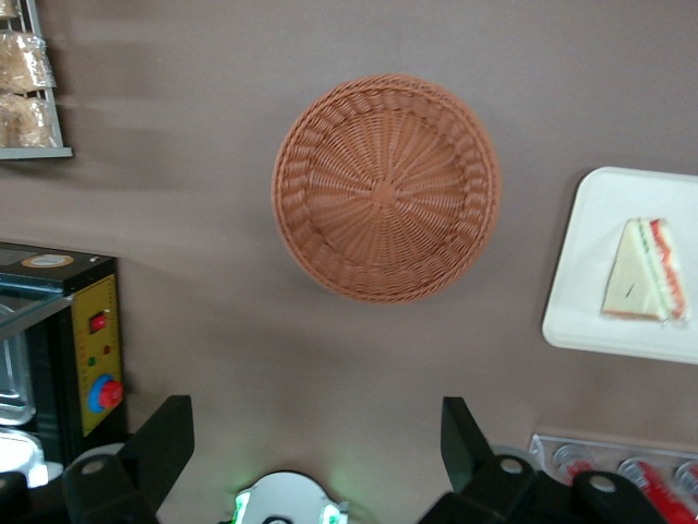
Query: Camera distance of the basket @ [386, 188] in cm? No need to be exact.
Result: 58 cm
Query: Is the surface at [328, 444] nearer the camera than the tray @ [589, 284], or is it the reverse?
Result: the tray @ [589, 284]
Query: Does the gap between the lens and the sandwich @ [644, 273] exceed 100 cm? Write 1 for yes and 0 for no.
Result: 0
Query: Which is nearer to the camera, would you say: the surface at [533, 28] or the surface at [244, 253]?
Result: the surface at [533, 28]
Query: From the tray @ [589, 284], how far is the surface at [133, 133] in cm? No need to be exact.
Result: 69 cm
